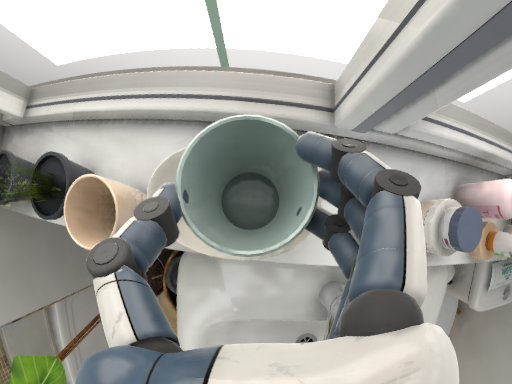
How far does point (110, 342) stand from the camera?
0.054 m

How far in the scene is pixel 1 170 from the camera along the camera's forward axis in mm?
233

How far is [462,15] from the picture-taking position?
64mm

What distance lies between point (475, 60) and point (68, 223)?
0.383 meters

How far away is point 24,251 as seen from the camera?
47.2 cm

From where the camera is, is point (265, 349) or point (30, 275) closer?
point (265, 349)

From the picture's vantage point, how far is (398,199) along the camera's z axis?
0.211 feet

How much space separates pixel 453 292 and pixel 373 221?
2.732 feet

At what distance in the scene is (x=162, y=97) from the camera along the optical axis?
27.1cm

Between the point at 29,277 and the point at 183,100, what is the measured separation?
75.8 cm

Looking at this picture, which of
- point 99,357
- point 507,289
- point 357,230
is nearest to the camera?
point 99,357

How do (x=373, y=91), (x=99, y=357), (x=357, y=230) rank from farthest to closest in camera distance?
(x=373, y=91) > (x=357, y=230) > (x=99, y=357)

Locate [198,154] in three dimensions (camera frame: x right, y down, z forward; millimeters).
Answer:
(-34, -22, 140)

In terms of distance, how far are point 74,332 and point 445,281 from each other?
1.383m

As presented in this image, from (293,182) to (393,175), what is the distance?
10.0cm

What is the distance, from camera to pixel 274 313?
0.378m

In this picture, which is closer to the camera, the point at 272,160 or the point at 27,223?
the point at 272,160

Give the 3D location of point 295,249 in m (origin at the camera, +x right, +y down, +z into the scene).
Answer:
(0.051, 0.074, 0.300)

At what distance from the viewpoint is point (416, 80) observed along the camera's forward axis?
0.135 meters

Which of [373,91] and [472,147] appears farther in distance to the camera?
[472,147]

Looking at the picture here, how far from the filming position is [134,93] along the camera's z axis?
0.894 ft

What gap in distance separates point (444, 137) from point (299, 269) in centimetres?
29.8

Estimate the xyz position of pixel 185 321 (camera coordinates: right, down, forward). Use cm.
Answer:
(-12.8, 23.5, 38.1)
